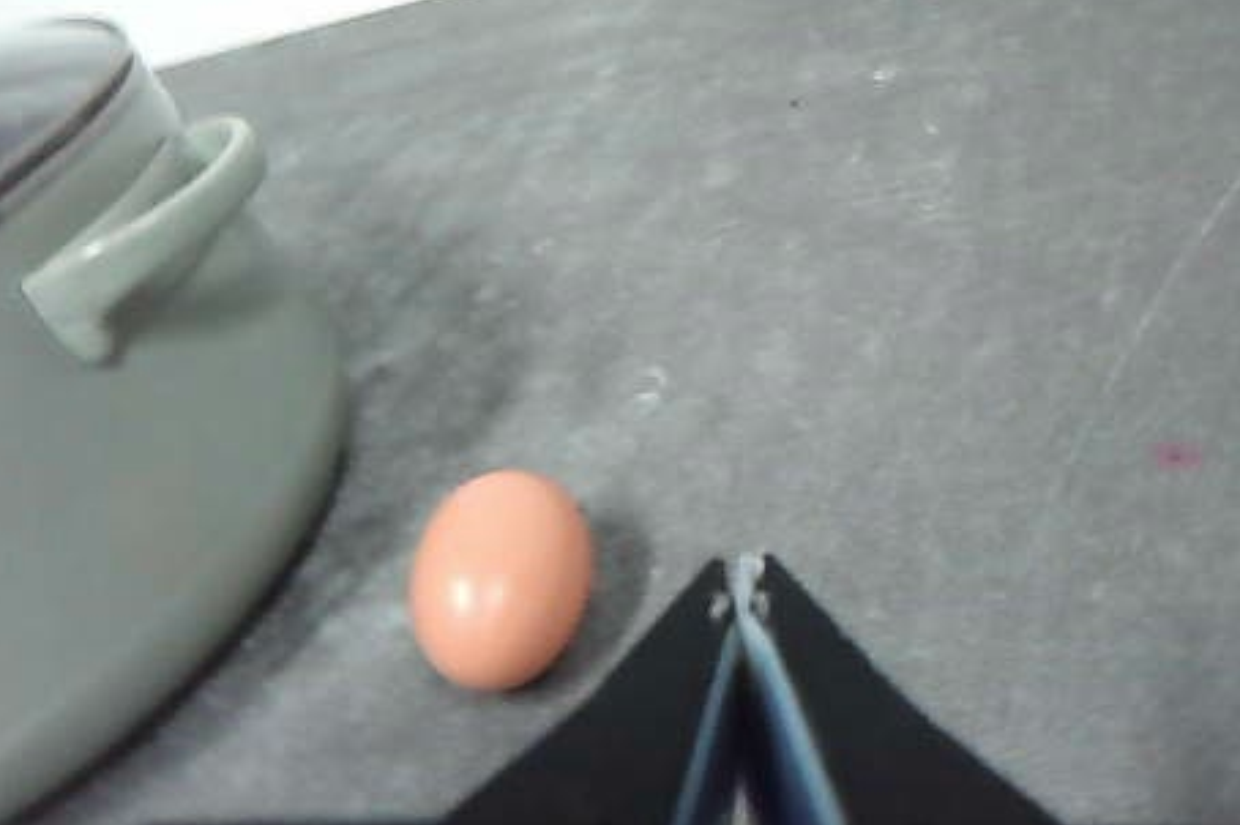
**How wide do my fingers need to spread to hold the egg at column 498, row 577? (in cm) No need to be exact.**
4

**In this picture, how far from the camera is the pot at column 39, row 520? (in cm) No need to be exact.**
28

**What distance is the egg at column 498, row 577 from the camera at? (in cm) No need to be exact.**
28

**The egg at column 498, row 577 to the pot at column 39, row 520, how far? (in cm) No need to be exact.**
10

